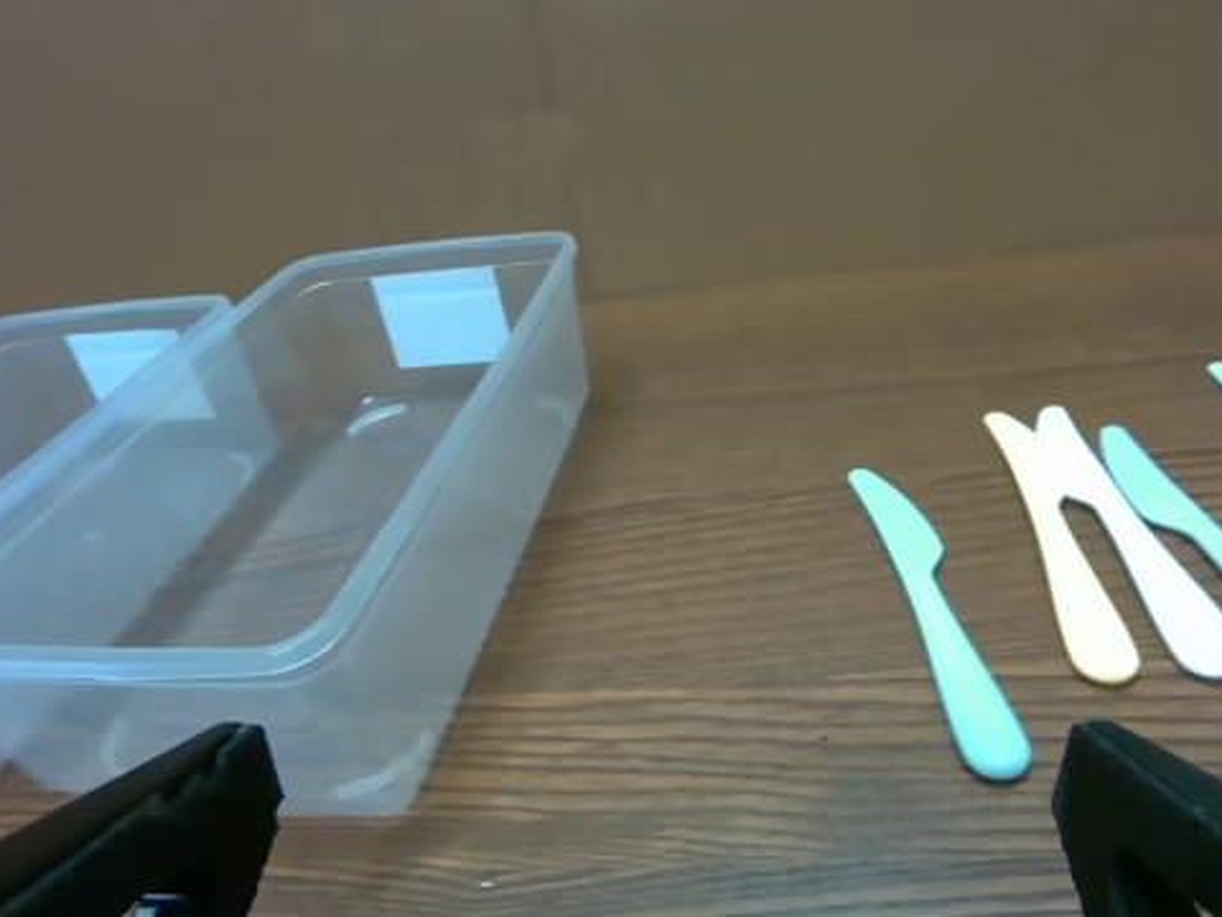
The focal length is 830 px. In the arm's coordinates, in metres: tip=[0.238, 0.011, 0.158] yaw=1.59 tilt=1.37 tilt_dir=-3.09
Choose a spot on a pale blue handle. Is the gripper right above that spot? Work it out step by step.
Pale blue handle: pixel (996, 747)
Where the gripper would land: below the picture
Offset right in the picture: about 0.087 m
Offset up in the picture: about 0.105 m
Picture right, in the arm's axes = (cos(yaw), sin(yaw)) = (cos(1.59), sin(1.59)) = (-0.019, 1.000)
Picture up, in the arm's axes = (-sin(yaw), cos(yaw)) = (-1.000, -0.019)
Move = offset right * picture right + offset up * picture up = 0.087 * (-0.019, 1.000) + 0.105 * (-1.000, -0.019) = (-0.107, 0.085) m
Target = tip + move = (0.238, 0.011) + (-0.107, 0.085) = (0.131, 0.096) m
Length of the move = sqrt((-0.107)^2 + 0.085^2) = 0.137 m
Lined up (within 0.02 m)? 0.137 >= 0.02, so no
